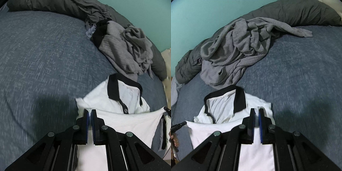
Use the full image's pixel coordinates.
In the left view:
Guess how far the blue bedspread near [36, 59] is from the lens. [cm] -> Roughly 17.6 centimeters.
Which one is closer to the lens, the spot at pixel [82, 58] or the white polo shirt near [129, 122], in this image? -> The white polo shirt near [129, 122].
please estimate depth for the spot at pixel [121, 90]
[cm] -> Roughly 28.0 centimeters.
